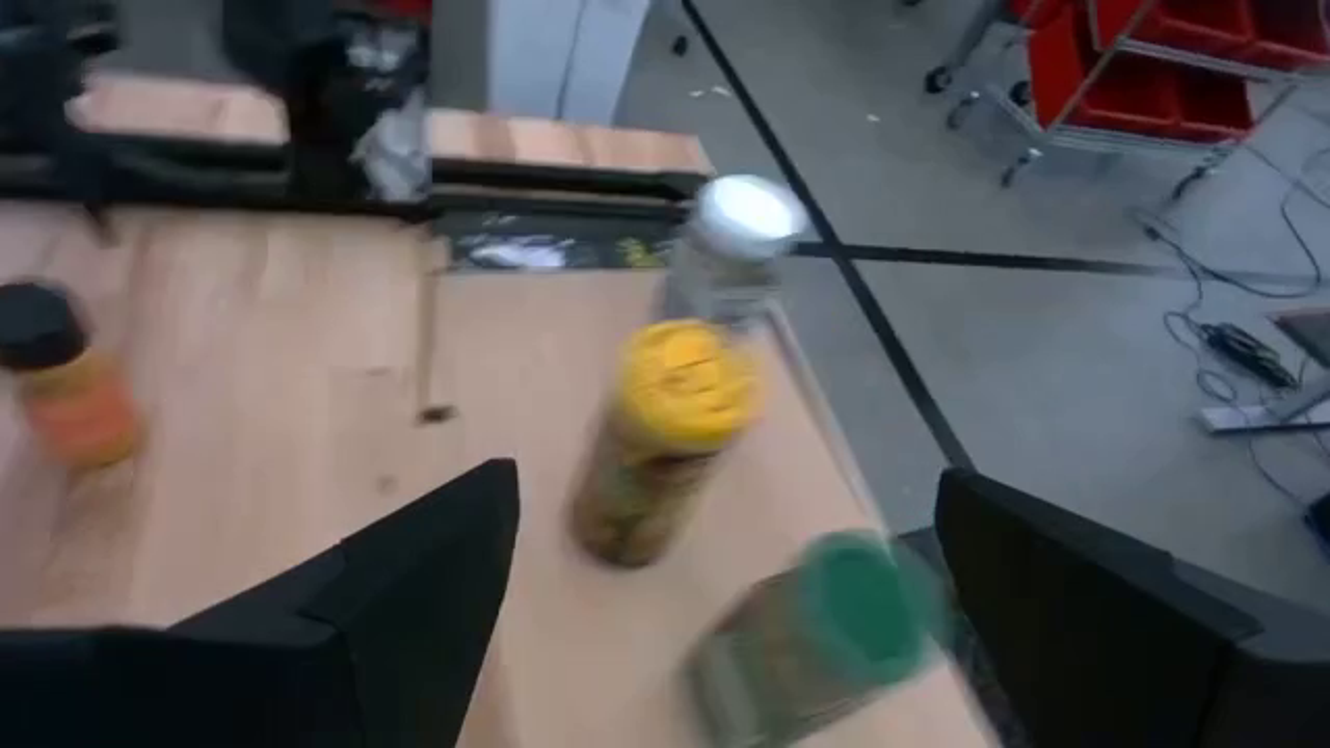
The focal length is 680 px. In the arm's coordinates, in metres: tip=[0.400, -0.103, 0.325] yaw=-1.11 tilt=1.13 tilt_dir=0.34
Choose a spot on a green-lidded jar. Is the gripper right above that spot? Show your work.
Green-lidded jar: at (821, 624)
Spot straight below the gripper: below the picture
Offset right in the picture ≈ 0.052 m
Offset up in the picture ≈ 0.017 m
Picture right, in the arm's axes = (cos(yaw), sin(yaw)) = (cos(-1.11), sin(-1.11)) = (0.445, -0.896)
Picture up, in the arm's axes = (-sin(yaw), cos(yaw)) = (0.896, 0.445)
Move = offset right × picture right + offset up × picture up = 0.052 × (0.445, -0.896) + 0.017 × (0.896, 0.445) = (0.038, -0.039) m
Goal = tip + move = (0.400, -0.103) + (0.038, -0.039) = (0.438, -0.142) m
Distance to move = √(0.038² + (-0.039)²) = 0.054 m
Lined up (within 0.02 m)? 0.054 ≥ 0.02, so no
